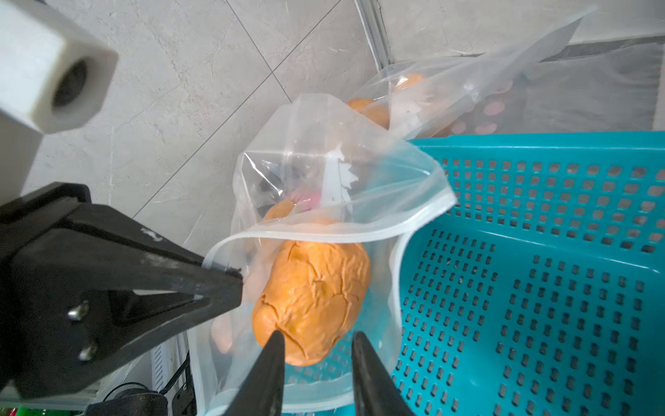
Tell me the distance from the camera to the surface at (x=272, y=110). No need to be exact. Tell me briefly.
52 cm from the camera.
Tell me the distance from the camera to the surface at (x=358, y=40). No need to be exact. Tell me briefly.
58 cm from the camera.
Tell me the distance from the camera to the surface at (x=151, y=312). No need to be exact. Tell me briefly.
11 cm from the camera.
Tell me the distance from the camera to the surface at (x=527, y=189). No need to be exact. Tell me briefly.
21 cm from the camera.
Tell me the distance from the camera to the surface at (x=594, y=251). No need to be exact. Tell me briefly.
21 cm from the camera.
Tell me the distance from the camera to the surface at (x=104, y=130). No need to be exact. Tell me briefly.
39 cm from the camera.
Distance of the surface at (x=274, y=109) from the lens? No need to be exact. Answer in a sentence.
That's 52 cm.
